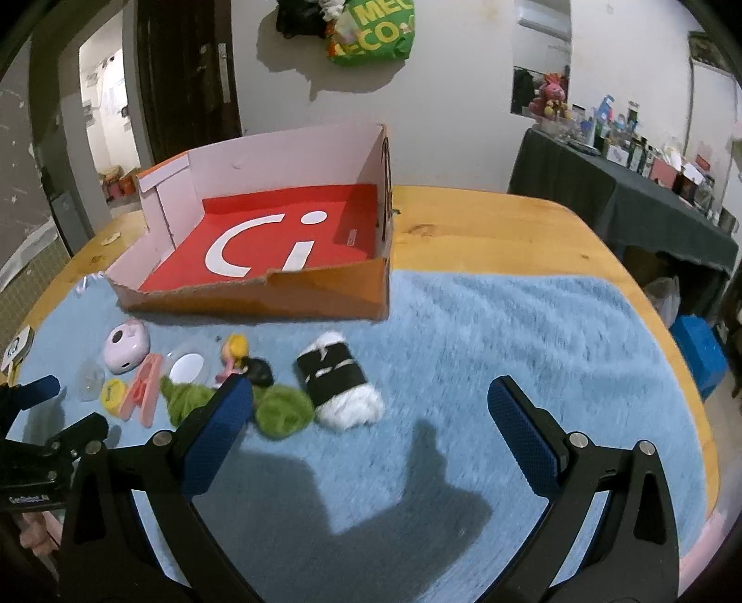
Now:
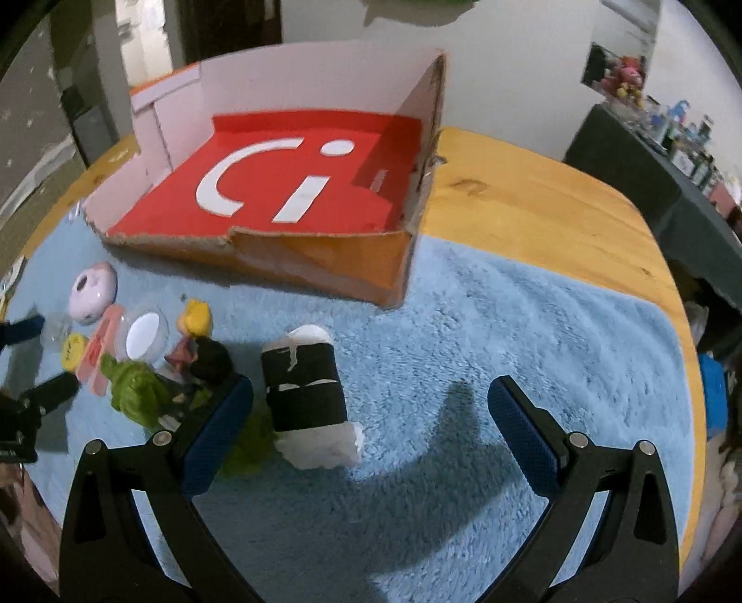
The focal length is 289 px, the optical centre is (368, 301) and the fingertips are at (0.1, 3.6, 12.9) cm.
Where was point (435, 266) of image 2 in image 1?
[407, 287]
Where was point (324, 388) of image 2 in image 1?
[348, 368]
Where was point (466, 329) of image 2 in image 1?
[437, 322]
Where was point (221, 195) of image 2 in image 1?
[229, 262]
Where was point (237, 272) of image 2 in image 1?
[260, 314]
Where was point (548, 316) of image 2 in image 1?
[498, 303]
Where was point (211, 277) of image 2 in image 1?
[239, 320]
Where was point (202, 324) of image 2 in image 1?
[243, 349]
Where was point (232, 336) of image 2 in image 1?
[268, 354]
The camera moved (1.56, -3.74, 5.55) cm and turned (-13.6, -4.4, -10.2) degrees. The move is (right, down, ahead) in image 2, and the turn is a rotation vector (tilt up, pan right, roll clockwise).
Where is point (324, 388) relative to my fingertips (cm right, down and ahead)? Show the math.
Same point in image 1: (348, 368)
Lens distortion: small
With the camera's turn undone = (348, 368) rotated by (13.6, 4.4, 10.2) degrees = (365, 296)
Disparity in y = 296 - 388 = -92 px
Pixels from centre = 296 - 301 = -5 px
Depth = (focal length * move down - pixels from centre * move ahead) / disparity = (289 * (-3.74) - (-5) * 5.55) / (-92) = (-1080.86 - (-27.75)) / (-92) = -1053.11 / (-92) = 11.4 cm
Right of the camera ~ -1.8 cm
Down from the camera ~ 3.6 cm
Offset = (right, down, depth) - fingertips = (-1.8, 3.6, 11.4) - (0.1, 3.6, 12.9) = (-1.9, 0.0, -1.5) cm
Would the fingertips close on that exact spot? yes
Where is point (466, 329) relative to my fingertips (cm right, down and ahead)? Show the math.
Same point in image 1: (437, 322)
Lens distortion: small
With the camera's turn undone = (437, 322) rotated by (13.6, 4.4, 10.2) degrees = (463, 267)
Disparity in y = 267 - 329 = -62 px
Pixels from centre = 267 - 301 = -34 px
Depth = (focal length * move down - pixels from centre * move ahead) / disparity = (289 * (-3.74) - (-34) * 5.55) / (-62) = (-1080.86 - (-188.7)) / (-62) = -892.16 / (-62) = 14.4 cm
Right of the camera ~ 5.1 cm
Down from the camera ~ 1.5 cm
Offset = (right, down, depth) - fingertips = (5.1, 1.5, 14.4) - (0.1, 3.6, 12.9) = (5.0, -2.1, 1.5) cm
Would the fingertips close on that exact spot? no
